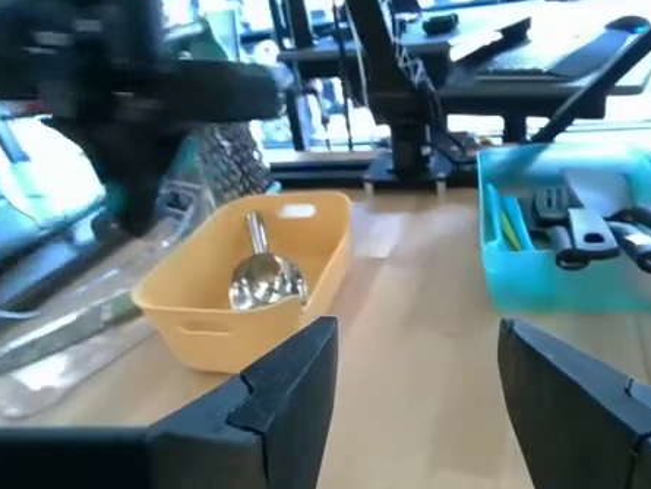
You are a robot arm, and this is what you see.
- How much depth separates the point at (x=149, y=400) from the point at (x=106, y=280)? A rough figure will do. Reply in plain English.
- By about 0.20m.
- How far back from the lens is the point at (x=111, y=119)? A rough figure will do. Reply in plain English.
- That's 0.26m.
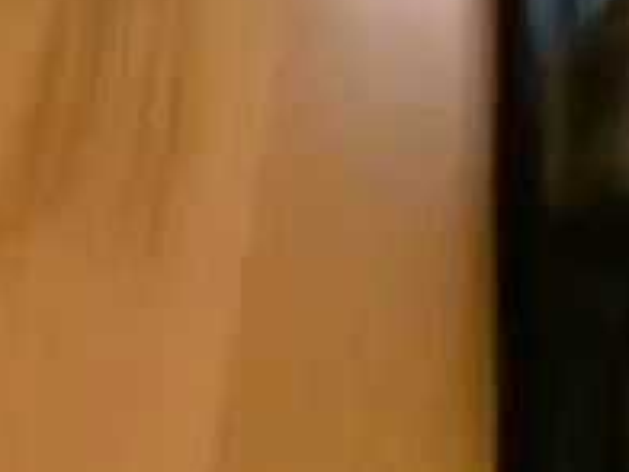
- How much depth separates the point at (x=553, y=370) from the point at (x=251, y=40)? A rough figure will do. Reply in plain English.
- By about 0.04m.
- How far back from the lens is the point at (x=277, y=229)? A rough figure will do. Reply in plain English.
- That's 0.21m.
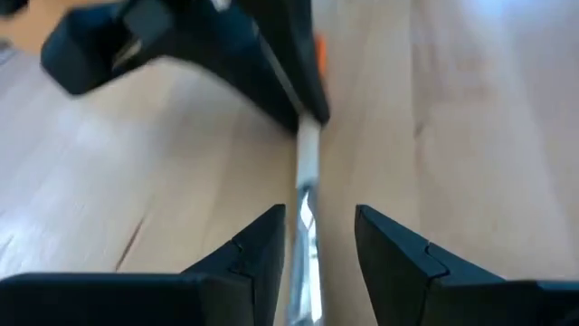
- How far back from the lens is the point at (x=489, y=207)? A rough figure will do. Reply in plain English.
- That's 0.11m.
